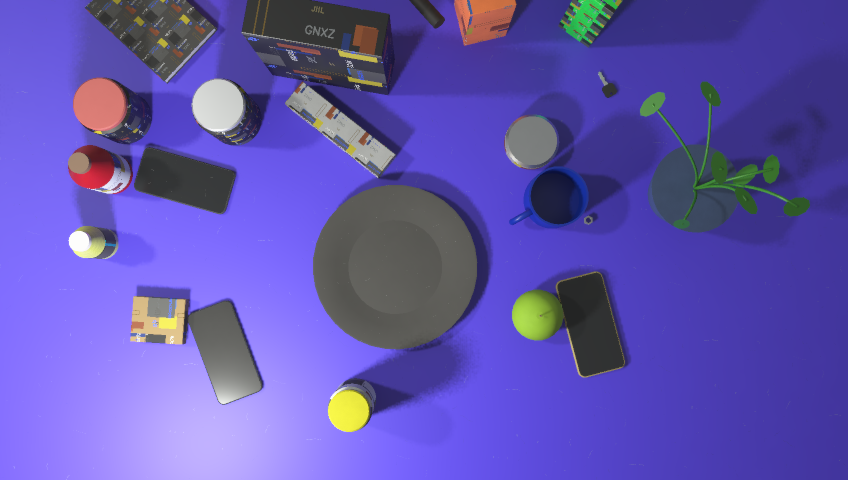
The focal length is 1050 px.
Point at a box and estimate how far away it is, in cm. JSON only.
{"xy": [322, 43], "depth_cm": 139.0}
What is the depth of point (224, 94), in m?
1.533
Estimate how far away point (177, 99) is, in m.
1.683
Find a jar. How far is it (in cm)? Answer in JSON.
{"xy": [112, 110], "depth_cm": 153.6}
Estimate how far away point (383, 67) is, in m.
1.459
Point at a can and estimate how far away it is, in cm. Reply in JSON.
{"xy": [531, 142], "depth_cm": 164.8}
